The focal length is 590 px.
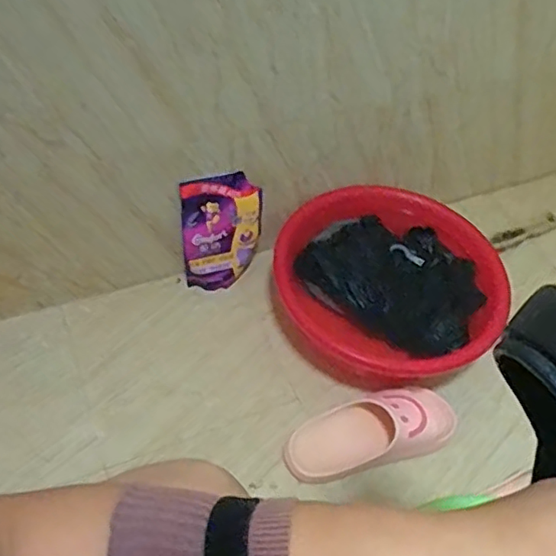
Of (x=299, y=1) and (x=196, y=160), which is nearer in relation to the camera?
(x=299, y=1)

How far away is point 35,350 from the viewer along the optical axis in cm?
91.6

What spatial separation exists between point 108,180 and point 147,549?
2.064ft

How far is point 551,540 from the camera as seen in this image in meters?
0.250

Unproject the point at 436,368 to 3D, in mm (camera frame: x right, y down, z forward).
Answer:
(239, 137, 899)

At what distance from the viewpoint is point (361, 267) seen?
972 mm

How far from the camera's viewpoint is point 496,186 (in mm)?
1181

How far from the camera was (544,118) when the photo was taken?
43.05 inches

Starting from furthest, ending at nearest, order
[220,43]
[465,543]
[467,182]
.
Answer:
[467,182] > [220,43] > [465,543]

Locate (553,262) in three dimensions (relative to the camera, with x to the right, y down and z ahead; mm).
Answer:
(518, -29, 1120)

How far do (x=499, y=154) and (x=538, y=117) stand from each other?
0.089m

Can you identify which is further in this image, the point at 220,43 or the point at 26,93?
the point at 220,43

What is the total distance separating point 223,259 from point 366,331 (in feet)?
0.850

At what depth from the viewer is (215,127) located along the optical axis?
827 millimetres

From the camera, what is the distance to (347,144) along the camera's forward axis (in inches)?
37.09

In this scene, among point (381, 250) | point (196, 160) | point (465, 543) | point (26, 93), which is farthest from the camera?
point (381, 250)

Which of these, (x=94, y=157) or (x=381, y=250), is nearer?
(x=94, y=157)

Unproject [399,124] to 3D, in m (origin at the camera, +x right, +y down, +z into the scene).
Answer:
(0.194, -0.245, 0.953)

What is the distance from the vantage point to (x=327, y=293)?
958 mm

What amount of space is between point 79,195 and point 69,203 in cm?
2.1

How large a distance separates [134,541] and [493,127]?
989mm

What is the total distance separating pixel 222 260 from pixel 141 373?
22.3 centimetres

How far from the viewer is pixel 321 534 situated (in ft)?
0.898
